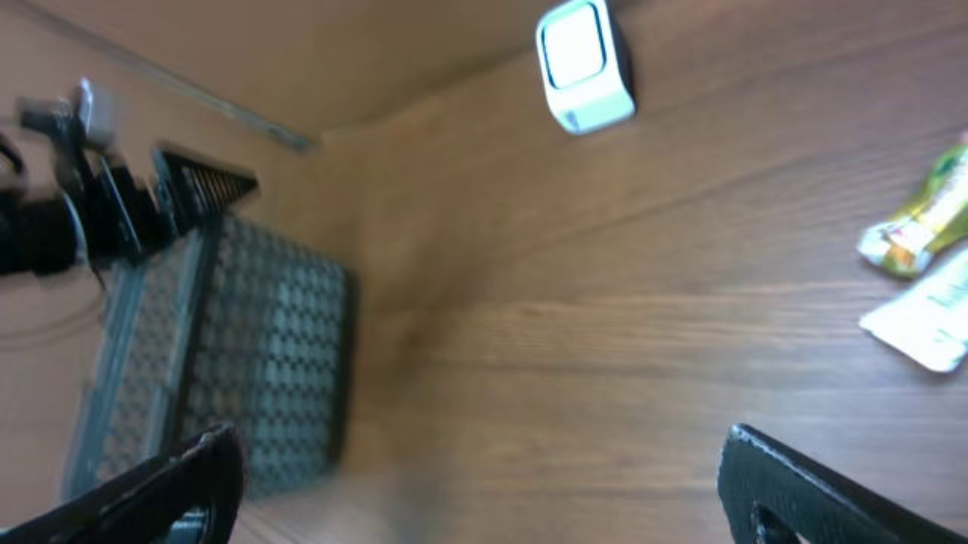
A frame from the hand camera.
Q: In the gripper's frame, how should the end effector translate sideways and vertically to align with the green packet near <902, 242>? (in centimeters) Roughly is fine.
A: Right: 30 cm, then down: 5 cm.
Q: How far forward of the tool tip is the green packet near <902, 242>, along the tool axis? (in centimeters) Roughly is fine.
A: 25 cm.
